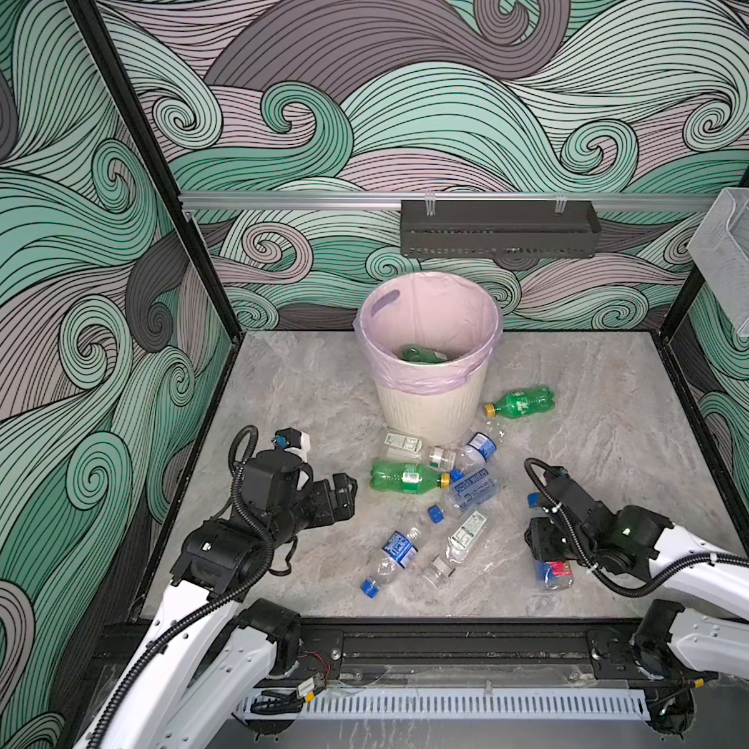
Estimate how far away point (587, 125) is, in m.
0.870
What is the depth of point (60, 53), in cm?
69.4
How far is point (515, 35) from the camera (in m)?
0.761
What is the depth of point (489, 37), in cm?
75.9
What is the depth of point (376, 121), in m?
0.868
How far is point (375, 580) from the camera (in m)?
0.808
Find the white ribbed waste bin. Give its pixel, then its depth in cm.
(443, 416), 91.5 cm
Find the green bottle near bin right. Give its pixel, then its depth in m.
(538, 400), 1.033 m
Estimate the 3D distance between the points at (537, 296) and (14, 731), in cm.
123.1
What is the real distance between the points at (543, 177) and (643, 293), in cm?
45.0
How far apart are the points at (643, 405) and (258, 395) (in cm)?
92.3
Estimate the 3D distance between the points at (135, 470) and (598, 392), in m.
1.013
